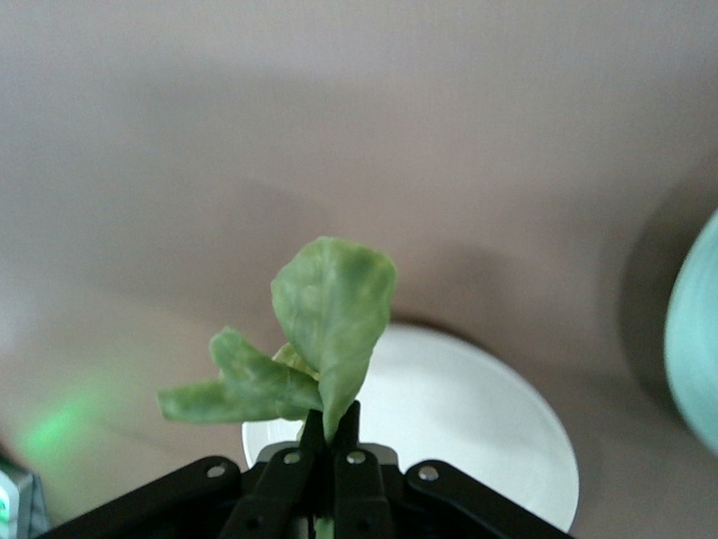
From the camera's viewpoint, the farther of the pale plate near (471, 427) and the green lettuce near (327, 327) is the pale plate.
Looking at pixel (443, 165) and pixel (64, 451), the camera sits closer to pixel (443, 165).
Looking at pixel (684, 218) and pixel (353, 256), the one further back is pixel (684, 218).
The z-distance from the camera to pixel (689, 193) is 0.182 m.
